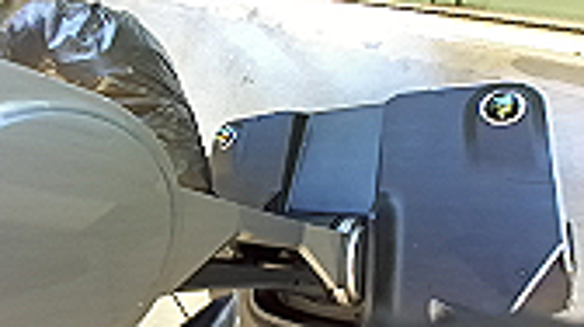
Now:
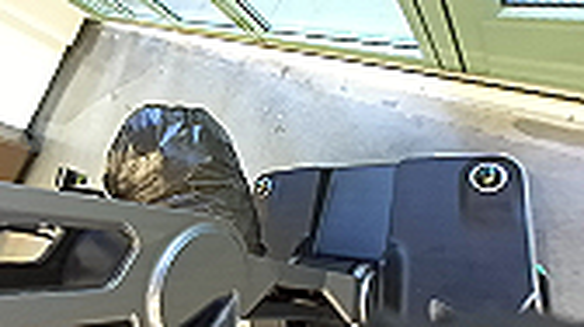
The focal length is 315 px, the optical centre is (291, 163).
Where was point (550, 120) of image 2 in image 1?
[555, 57]
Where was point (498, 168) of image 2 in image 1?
[516, 96]
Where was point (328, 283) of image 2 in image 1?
[306, 239]
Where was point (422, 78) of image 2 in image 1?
[410, 15]
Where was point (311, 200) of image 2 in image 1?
[283, 149]
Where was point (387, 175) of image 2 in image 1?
[374, 117]
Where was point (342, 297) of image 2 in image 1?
[324, 257]
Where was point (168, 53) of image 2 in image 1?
[118, 0]
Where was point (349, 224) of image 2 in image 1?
[329, 174]
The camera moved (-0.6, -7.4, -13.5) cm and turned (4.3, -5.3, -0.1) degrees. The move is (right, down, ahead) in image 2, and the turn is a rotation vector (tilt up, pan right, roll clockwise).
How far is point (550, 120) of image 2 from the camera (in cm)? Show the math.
Same point in image 1: (555, 57)
Lens distortion: small
Corrected for the turn = (555, 57) rotated by (-4.3, 5.3, 0.1) degrees = (602, 75)
Shift in x = 602 - 550 = 52 px
Pixels from centre = 602 - 291 = 311 px
Depth = (focal length × move right - pixels from centre × move ahead) / shift = (315 × (-0.6) - 311 × (-13.5)) / 52 = (-189 - (-4198.5)) / 52 = 4009.5 / 52 = 77.1 cm
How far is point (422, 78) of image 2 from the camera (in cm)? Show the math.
Same point in image 1: (410, 15)
Lens distortion: small
Corrected for the turn = (410, 15) rotated by (-4.3, 5.3, 0.1) degrees = (440, 38)
Shift in y = 38 - 78 = -40 px
Pixels from centre = 38 - 163 = -125 px
Depth = (focal length × move down - pixels from centre × move ahead) / shift = (315 × (-7.4) - (-125) × (-13.5)) / (-40) = (-2331 - 1687.5) / (-40) = -4018.5 / (-40) = 100.5 cm
